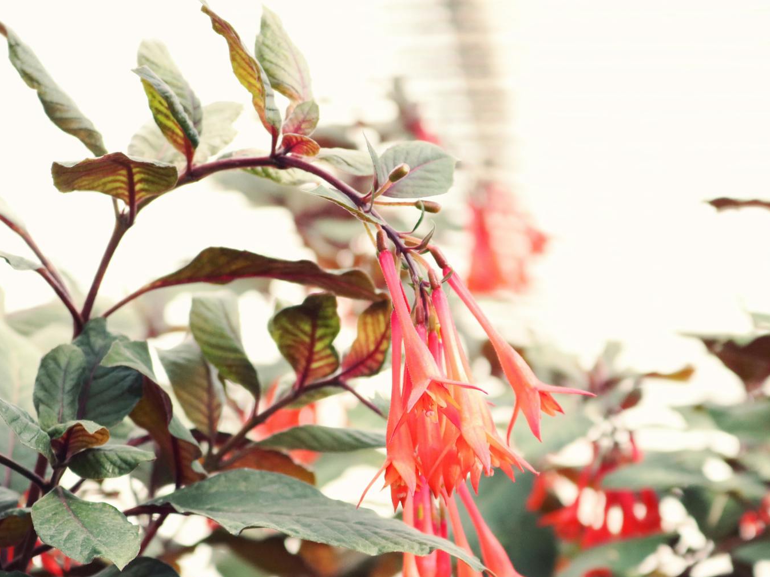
Sanity check: how long is the reddish-brown leaf @ (261, 268) really, in inches? Tell me briefly. Answer: I'd put the reddish-brown leaf @ (261, 268) at 2.7 inches.
Tell me the distance between the reddish-brown leaf @ (261, 268) and the slender flower tube @ (516, 367). I need it in inches. Tell me briefly. Answer: Around 2.9 inches.
Before I go further, how long is the green leaf @ (302, 516), in inches? Tell me briefly. Answer: around 3.0 inches
